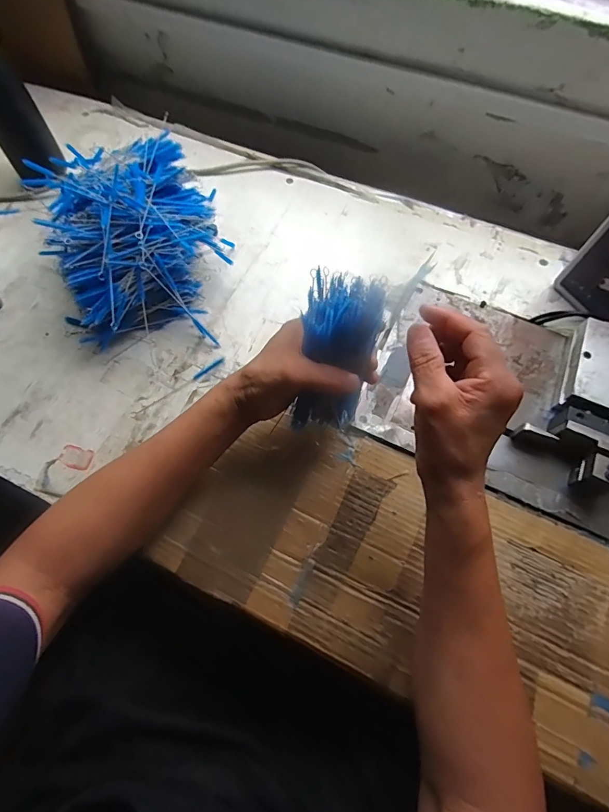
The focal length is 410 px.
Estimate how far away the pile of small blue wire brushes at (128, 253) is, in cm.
50.5
